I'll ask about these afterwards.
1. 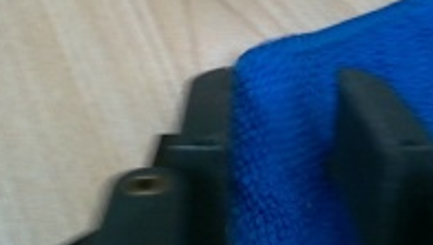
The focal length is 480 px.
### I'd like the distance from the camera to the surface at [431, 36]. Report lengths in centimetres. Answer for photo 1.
Depth: 10.9 centimeters.

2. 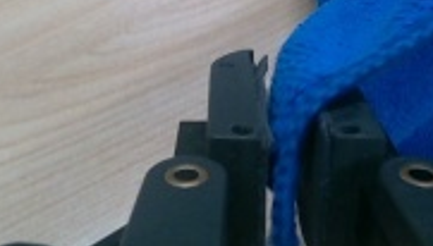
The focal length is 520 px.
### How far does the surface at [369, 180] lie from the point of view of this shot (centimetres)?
I'd estimate 7.3 centimeters.

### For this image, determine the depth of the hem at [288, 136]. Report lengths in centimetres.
Its depth is about 8.5 centimeters.

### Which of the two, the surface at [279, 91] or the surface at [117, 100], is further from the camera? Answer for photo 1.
I'd go with the surface at [117, 100].

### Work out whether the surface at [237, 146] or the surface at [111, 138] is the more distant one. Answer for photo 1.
Probably the surface at [111, 138].

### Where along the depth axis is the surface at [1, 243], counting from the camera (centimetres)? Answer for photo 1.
Estimated at 11.0 centimeters.

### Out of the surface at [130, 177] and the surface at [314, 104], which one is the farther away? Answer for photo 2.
The surface at [130, 177] is further.

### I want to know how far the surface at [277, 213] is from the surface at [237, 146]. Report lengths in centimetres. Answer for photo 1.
My estimate is 1.5 centimeters.

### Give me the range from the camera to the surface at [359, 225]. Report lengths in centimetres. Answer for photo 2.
About 7.5 centimeters.

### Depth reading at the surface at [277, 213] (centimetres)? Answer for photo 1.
Its depth is about 9.1 centimeters.

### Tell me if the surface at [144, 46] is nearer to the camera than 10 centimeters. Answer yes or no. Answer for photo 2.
no

